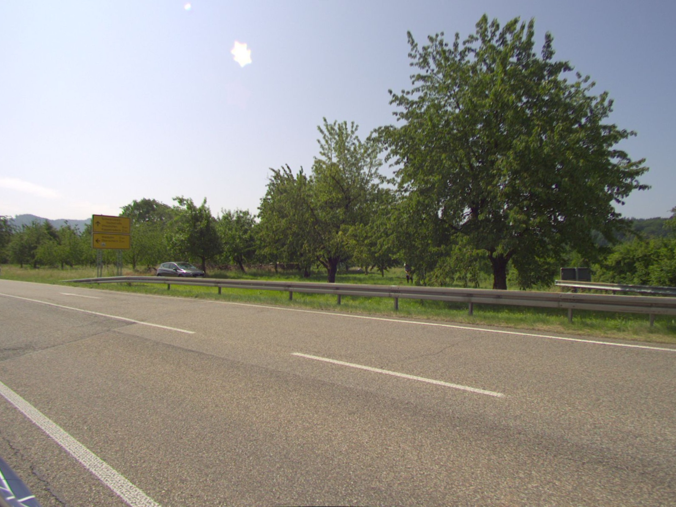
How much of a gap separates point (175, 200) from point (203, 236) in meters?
3.65

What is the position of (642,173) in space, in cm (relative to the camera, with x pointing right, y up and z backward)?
(1048, 269, -1481)

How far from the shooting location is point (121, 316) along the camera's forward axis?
11.4m

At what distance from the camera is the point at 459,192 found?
47.4ft

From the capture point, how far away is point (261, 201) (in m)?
36.5

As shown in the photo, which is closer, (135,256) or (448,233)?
(448,233)

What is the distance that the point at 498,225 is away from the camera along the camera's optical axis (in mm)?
13675

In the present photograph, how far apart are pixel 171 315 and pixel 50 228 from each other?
243 feet

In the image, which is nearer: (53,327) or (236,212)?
(53,327)

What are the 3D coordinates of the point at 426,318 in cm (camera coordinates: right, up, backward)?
(209, -150, -998)

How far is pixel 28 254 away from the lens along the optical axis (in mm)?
59003

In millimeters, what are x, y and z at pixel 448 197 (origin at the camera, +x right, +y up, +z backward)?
(3942, 1947, -15161)

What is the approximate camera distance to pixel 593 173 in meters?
11.8

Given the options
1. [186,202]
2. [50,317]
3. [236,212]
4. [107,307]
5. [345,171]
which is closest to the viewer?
[50,317]

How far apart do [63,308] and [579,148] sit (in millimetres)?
18479

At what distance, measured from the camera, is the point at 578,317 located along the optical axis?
10.1 meters

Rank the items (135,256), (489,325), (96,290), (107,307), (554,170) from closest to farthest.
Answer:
1. (489,325)
2. (554,170)
3. (107,307)
4. (96,290)
5. (135,256)

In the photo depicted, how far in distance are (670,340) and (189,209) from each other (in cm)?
3201

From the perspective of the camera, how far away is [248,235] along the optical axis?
40267 millimetres

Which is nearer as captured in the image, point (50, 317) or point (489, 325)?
point (489, 325)

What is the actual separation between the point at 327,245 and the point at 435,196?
6.08 metres

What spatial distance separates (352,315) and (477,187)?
589cm

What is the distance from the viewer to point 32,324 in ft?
32.8
